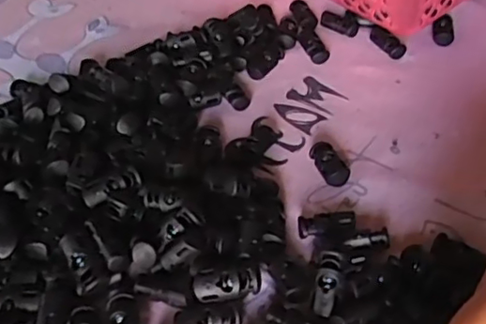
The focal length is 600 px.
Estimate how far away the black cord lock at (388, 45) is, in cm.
40.9
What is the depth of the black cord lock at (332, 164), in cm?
32.0
